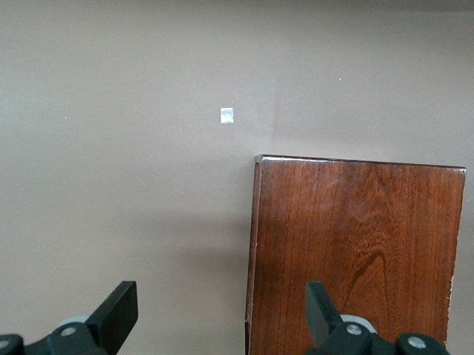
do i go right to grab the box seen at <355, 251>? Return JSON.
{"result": true}
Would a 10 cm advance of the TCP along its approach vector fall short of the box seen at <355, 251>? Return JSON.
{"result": true}
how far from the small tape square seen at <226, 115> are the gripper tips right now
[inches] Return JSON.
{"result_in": 17.2}
